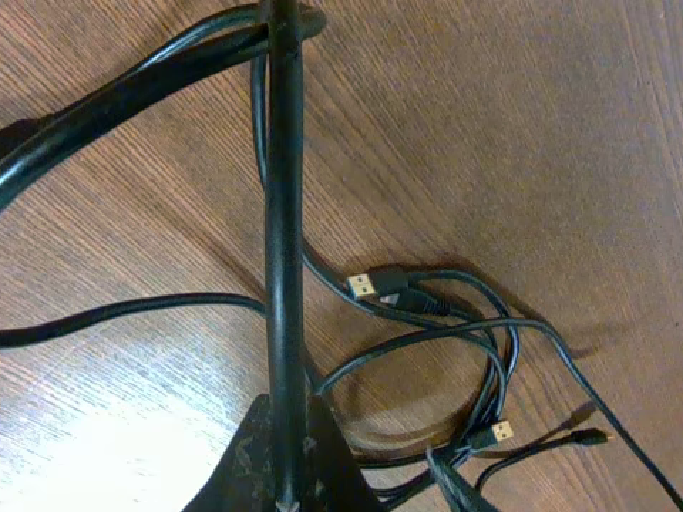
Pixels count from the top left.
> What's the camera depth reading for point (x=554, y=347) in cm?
about 33.9 centimetres
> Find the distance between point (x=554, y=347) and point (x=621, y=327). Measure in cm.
about 6.3 centimetres
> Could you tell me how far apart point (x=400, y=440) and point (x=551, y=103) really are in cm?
about 22.5 centimetres
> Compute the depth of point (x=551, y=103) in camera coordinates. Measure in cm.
about 25.8 centimetres
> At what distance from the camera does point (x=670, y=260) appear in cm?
about 35.3 centimetres
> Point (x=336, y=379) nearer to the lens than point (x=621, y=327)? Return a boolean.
true
